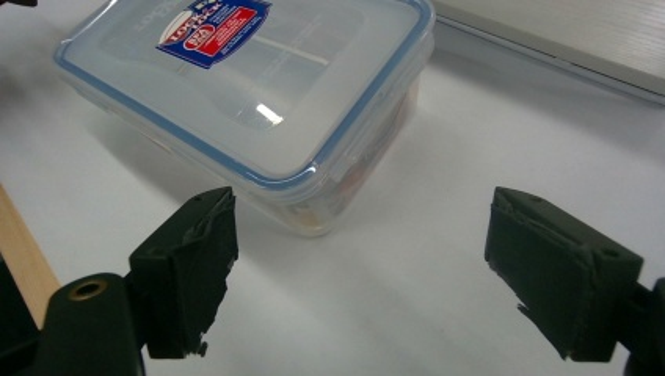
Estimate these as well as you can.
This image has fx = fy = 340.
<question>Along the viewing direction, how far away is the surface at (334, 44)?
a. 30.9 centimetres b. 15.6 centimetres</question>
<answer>b. 15.6 centimetres</answer>
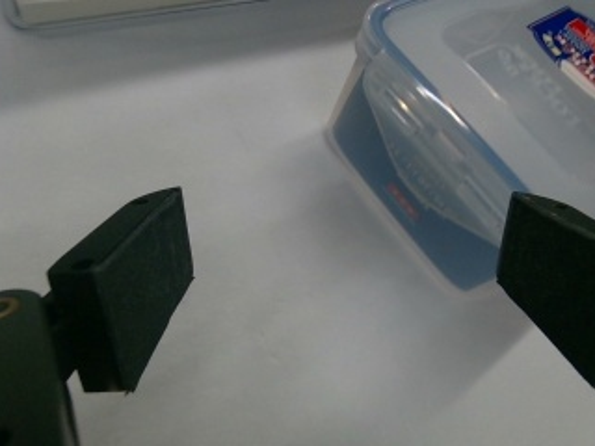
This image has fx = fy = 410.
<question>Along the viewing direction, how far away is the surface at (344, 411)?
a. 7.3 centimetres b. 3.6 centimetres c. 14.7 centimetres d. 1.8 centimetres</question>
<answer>c. 14.7 centimetres</answer>
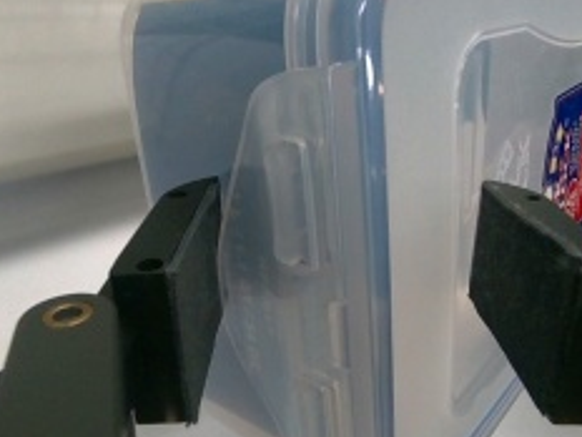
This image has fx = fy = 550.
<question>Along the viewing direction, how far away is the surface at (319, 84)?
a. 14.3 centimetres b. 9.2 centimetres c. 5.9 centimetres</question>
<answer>b. 9.2 centimetres</answer>
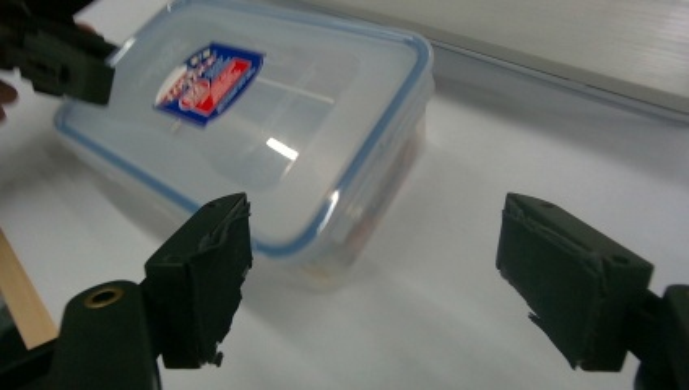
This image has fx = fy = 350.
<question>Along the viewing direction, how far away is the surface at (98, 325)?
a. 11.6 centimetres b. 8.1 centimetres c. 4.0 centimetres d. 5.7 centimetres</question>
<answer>d. 5.7 centimetres</answer>
